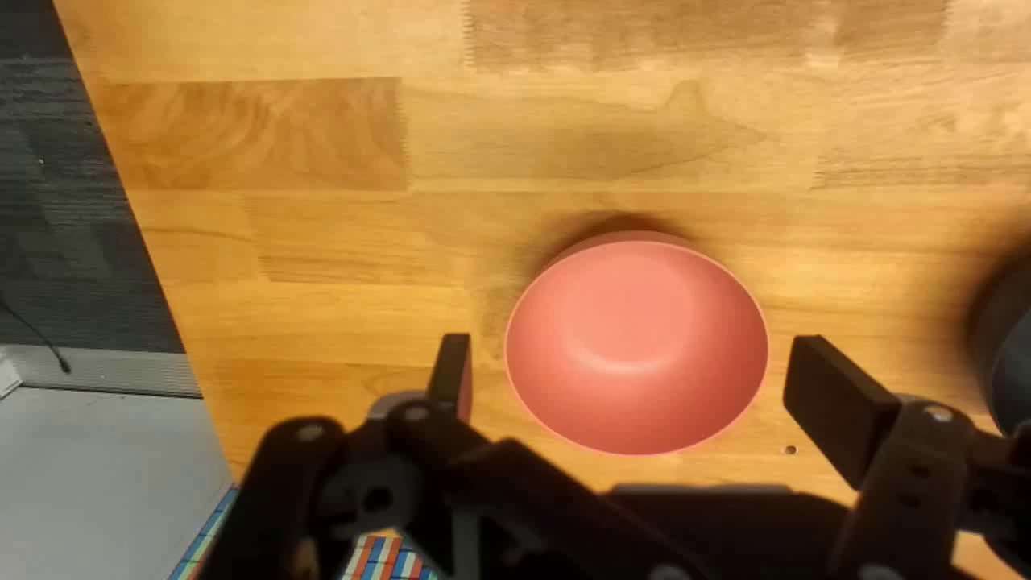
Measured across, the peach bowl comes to seventeen centimetres.
